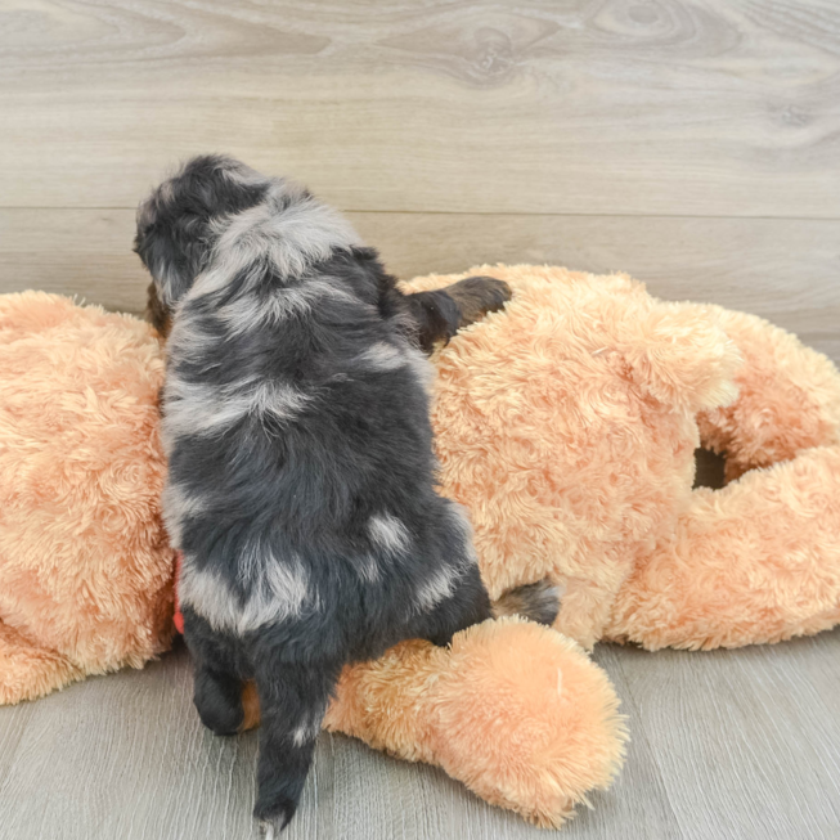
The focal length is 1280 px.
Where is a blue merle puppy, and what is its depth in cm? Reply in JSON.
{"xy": [300, 454], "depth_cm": 69.9}
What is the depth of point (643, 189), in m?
0.918
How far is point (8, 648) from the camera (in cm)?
82.6
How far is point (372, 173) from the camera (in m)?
0.919
